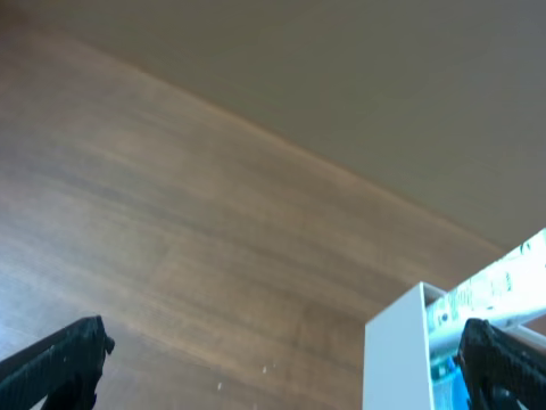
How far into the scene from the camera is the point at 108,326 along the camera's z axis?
326 millimetres

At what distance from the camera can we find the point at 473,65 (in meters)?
0.449

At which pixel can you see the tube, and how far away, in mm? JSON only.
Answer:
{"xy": [511, 279], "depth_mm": 289}

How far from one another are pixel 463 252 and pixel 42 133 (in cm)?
62.0

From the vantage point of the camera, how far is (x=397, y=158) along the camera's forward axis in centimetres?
57.2

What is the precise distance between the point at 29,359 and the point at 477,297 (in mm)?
326

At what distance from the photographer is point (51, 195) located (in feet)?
1.278

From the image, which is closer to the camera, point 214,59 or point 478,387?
point 478,387

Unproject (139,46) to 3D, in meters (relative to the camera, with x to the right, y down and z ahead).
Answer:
(-0.198, -0.236, 0.552)

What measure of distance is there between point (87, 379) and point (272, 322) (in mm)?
311

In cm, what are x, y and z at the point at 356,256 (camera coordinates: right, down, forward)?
(11.3, 7.0, 49.4)

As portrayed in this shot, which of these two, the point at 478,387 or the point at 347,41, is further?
the point at 347,41

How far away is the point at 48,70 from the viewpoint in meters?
0.511

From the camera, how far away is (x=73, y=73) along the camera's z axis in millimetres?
524

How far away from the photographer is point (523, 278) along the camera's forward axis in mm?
279

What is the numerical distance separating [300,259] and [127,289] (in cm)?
20.1

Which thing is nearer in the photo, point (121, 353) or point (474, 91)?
point (121, 353)

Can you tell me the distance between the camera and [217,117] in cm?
57.9
